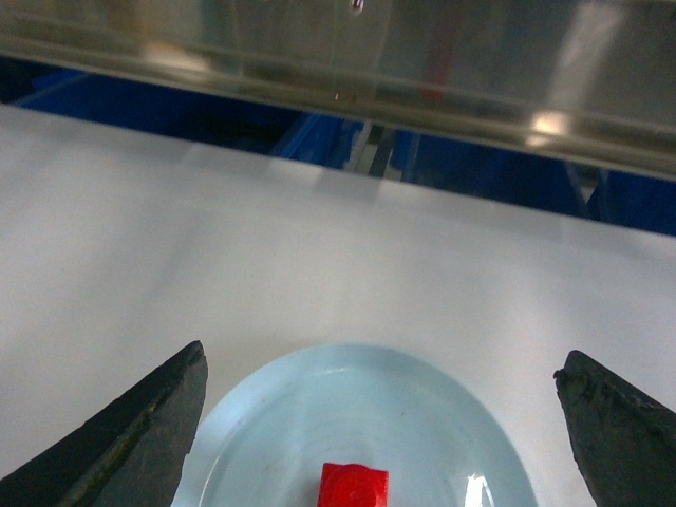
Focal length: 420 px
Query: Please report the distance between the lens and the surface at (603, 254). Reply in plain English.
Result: Maybe 35.1 cm.
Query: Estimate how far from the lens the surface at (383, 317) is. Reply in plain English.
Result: Depth: 29.5 cm.
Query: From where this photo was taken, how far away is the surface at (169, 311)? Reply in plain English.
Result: The surface at (169, 311) sits about 29.0 cm away.
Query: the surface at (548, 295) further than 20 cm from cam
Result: yep
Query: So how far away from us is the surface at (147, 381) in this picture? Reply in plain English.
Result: 8.1 cm, roughly.
